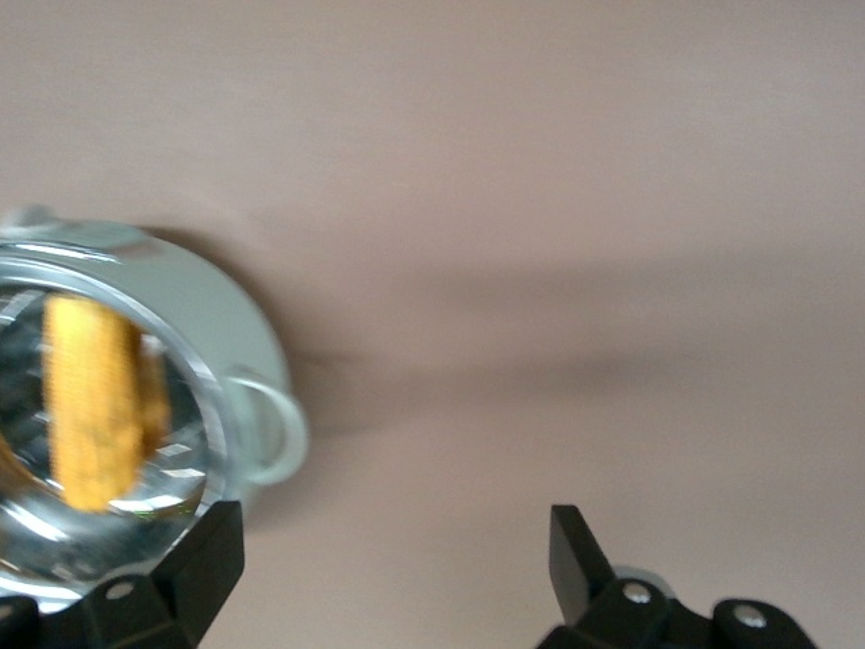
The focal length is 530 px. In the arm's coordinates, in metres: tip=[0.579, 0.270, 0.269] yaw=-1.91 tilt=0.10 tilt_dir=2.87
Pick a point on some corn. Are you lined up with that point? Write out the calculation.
Corn: at (92, 399)
Where the gripper would land: (416, 328)
Offset right in the image: about -0.212 m
Offset up in the image: about -0.023 m
Image right, in the arm's axes = (cos(yaw), sin(yaw)) = (cos(-1.91), sin(-1.91)) = (-0.333, -0.943)
Image up, in the arm's axes = (-sin(yaw), cos(yaw)) = (0.943, -0.333)
Move = offset right * image right + offset up * image up = -0.212 * (-0.333, -0.943) + (-0.023) * (0.943, -0.333) = (0.049, 0.208) m
Goal = tip + move = (0.579, 0.270) + (0.049, 0.208) = (0.628, 0.478) m
Length of the move = sqrt(0.049^2 + 0.208^2) = 0.214 m
Lined up (within 0.02 m)? 0.214 >= 0.02, so no
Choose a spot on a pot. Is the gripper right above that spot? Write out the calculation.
Pot: at (203, 337)
Where the gripper would land: (416, 328)
Offset right in the image: about -0.125 m
Offset up in the image: about 0.022 m
Image right, in the arm's axes = (cos(yaw), sin(yaw)) = (cos(-1.91), sin(-1.91)) = (-0.333, -0.943)
Image up, in the arm's axes = (-sin(yaw), cos(yaw)) = (0.943, -0.333)
Move = offset right * image right + offset up * image up = -0.125 * (-0.333, -0.943) + 0.022 * (0.943, -0.333) = (0.062, 0.111) m
Goal = tip + move = (0.579, 0.270) + (0.062, 0.111) = (0.641, 0.381) m
Length of the move = sqrt(0.062^2 + 0.111^2) = 0.127 m
Lined up (within 0.02 m)? 0.127 >= 0.02, so no
